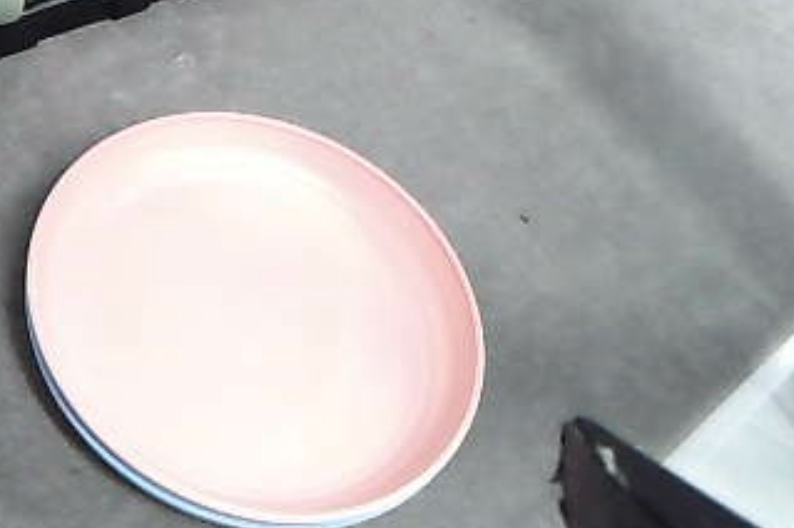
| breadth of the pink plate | 202 mm |
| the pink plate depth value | 510 mm |
